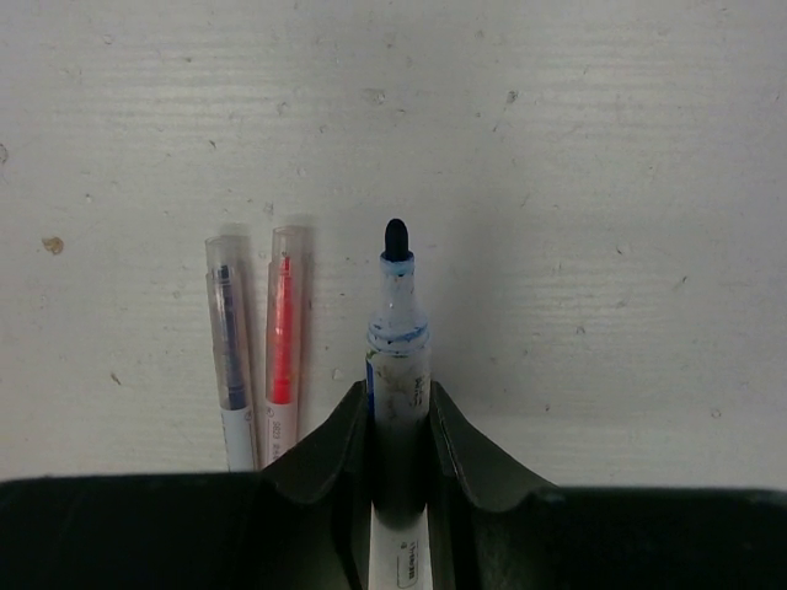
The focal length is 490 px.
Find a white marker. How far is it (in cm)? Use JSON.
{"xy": [397, 357], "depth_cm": 10.4}
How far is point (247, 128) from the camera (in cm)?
12.6
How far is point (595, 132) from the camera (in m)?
0.12
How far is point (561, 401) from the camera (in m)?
0.15
